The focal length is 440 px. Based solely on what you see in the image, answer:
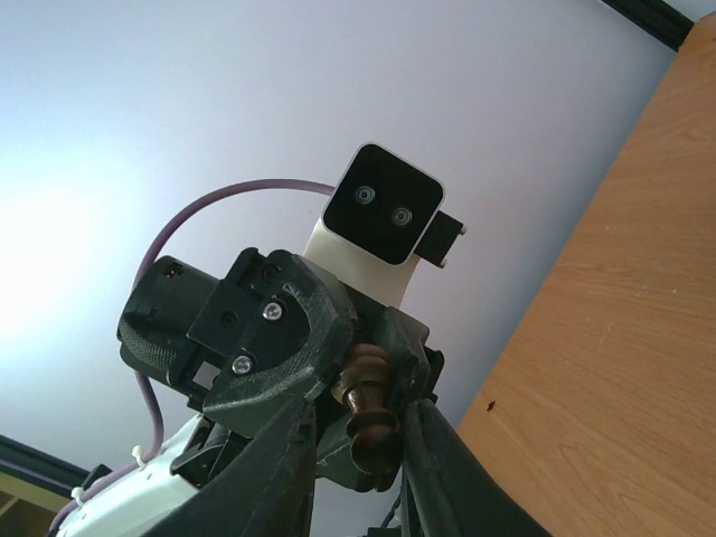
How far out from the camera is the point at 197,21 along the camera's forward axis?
605mm

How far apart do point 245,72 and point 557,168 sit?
0.491 metres

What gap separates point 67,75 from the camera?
1.956ft

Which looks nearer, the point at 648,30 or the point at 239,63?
the point at 239,63

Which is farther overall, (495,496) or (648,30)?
(648,30)

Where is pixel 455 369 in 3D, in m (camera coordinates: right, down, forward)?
(0.157, 0.165, 0.700)

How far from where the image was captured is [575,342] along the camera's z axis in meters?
0.505

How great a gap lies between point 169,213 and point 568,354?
1.840 feet

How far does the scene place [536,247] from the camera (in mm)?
689

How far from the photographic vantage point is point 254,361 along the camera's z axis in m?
0.151

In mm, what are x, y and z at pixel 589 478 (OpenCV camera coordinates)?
(212, 194, 397)

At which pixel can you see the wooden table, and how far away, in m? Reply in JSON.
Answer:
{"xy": [628, 337], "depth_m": 0.438}

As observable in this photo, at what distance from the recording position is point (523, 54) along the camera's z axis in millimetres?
657

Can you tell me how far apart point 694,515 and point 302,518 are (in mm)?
359

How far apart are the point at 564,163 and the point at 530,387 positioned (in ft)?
1.177

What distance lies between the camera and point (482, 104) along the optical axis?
2.163 ft

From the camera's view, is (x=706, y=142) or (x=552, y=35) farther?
(x=552, y=35)

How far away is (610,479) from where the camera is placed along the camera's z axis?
377 millimetres
